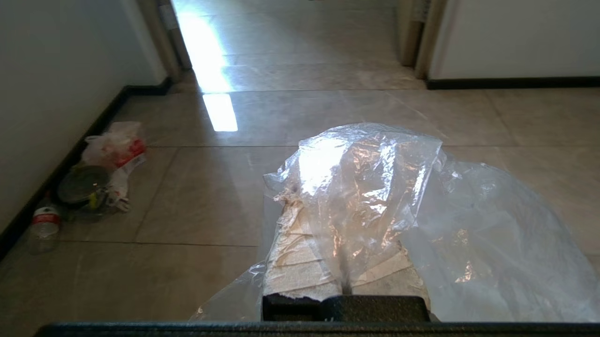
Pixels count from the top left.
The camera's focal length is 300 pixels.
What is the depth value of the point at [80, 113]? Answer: 114.1 centimeters.
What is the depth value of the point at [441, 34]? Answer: 117.1 centimeters.
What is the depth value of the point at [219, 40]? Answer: 180.7 centimeters.
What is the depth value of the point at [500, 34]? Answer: 113.2 centimeters.
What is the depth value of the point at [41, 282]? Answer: 80.6 centimeters.
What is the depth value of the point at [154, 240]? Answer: 87.3 centimeters.
